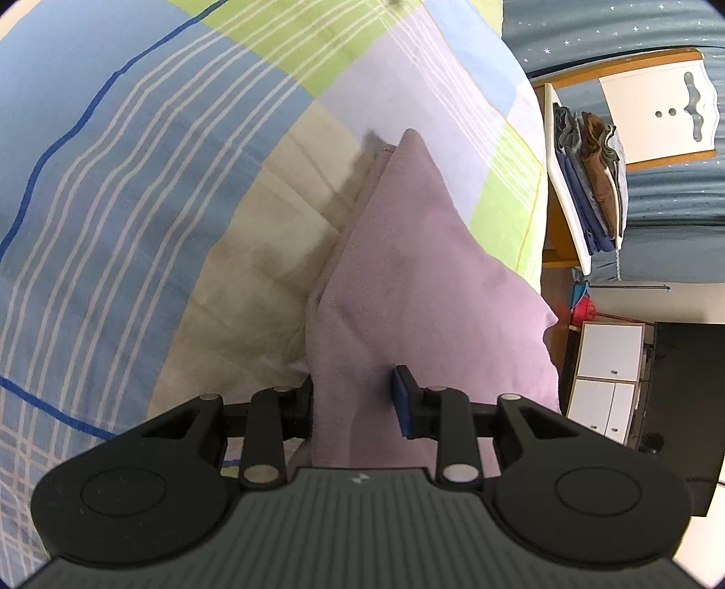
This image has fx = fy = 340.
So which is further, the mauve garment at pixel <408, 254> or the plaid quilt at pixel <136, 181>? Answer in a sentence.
In this photo, of the mauve garment at pixel <408, 254> and the plaid quilt at pixel <136, 181>, the more distant one is the mauve garment.
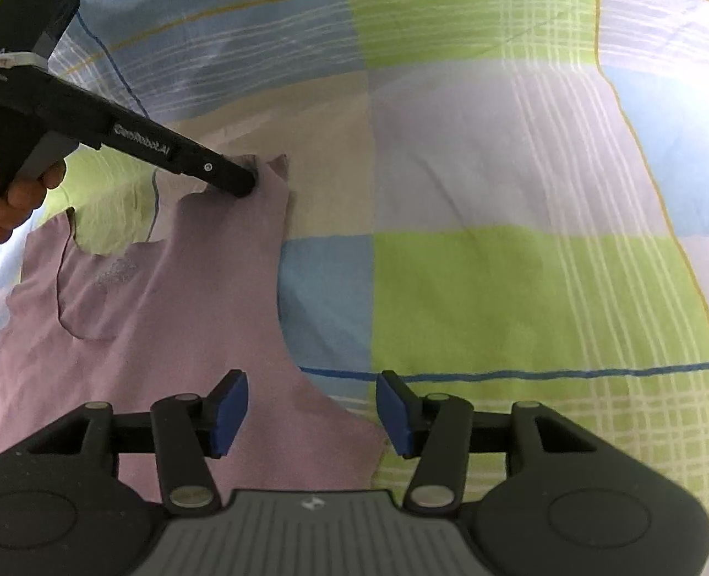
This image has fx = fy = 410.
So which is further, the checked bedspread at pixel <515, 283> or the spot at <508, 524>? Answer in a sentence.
In this photo, of the checked bedspread at pixel <515, 283> and the spot at <508, 524>, the more distant one is the checked bedspread at pixel <515, 283>.
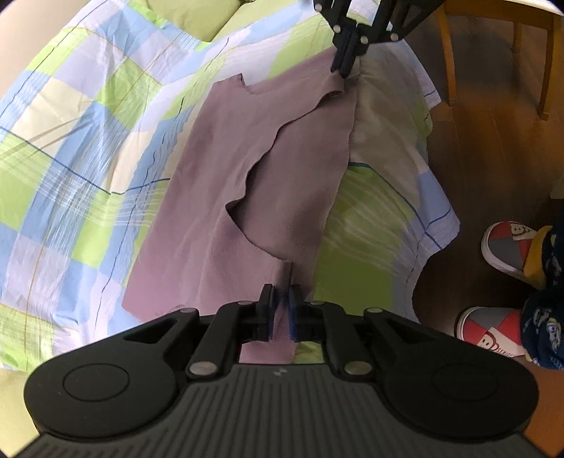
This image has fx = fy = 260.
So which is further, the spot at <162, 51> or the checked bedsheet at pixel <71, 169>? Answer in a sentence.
In this photo, of the spot at <162, 51> and the checked bedsheet at pixel <71, 169>, the more distant one is the spot at <162, 51>.
